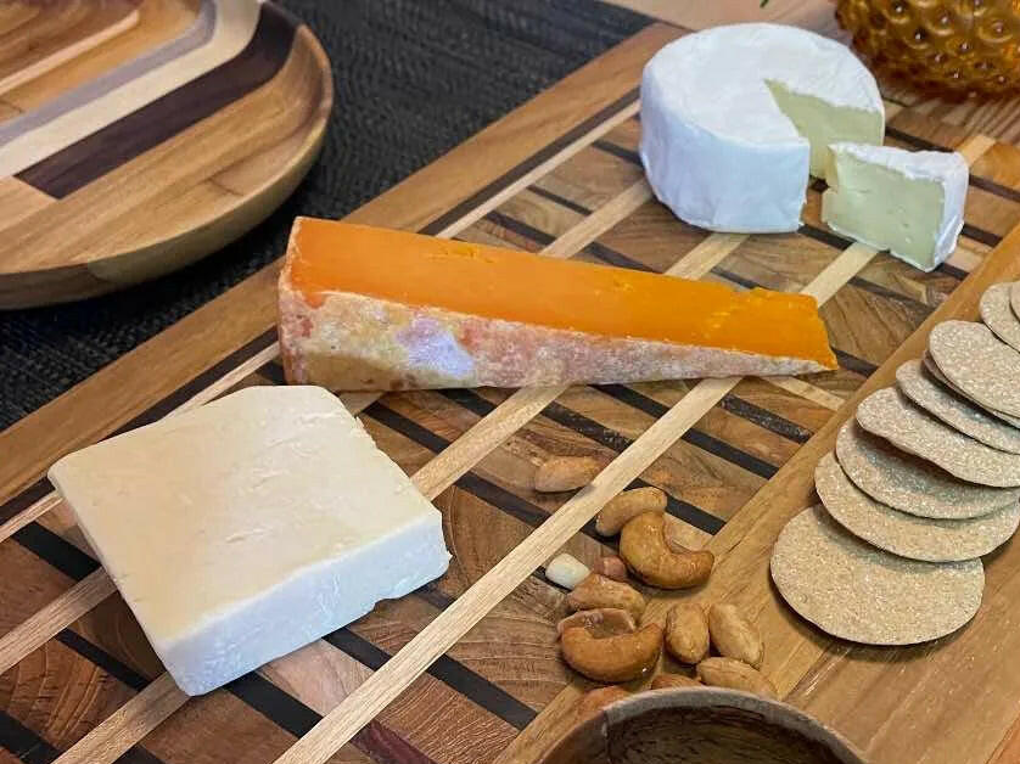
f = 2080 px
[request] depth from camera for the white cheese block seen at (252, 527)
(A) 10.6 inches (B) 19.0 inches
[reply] (B) 19.0 inches
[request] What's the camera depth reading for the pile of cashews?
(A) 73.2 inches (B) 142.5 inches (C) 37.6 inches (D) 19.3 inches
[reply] (D) 19.3 inches
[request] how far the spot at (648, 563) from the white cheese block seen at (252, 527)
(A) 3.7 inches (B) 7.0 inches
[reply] (A) 3.7 inches
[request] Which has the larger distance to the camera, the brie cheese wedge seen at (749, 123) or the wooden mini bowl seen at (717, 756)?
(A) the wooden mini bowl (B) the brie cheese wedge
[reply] (B) the brie cheese wedge
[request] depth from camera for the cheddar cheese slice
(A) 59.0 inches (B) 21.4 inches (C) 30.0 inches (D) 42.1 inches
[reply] (B) 21.4 inches
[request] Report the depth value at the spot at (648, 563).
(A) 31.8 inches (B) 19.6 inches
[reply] (B) 19.6 inches
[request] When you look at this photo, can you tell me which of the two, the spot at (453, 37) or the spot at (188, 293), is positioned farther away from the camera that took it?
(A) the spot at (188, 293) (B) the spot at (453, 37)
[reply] (B) the spot at (453, 37)
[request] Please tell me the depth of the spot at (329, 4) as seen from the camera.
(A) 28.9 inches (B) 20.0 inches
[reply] (A) 28.9 inches
